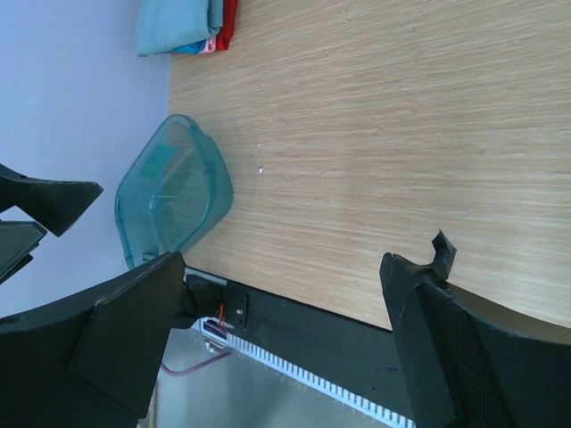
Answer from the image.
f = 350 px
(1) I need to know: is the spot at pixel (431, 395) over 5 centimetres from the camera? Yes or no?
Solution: Yes.
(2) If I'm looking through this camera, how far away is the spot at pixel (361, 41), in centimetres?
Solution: 51.8 centimetres or so.
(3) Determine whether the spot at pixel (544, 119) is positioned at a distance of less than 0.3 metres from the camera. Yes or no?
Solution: No.
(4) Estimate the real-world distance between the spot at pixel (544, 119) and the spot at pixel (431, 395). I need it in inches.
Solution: They're about 15.5 inches apart.
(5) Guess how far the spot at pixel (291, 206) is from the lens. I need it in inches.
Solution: I'd estimate 23.7 inches.
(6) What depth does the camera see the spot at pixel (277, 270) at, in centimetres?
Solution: I'd say 62.2 centimetres.
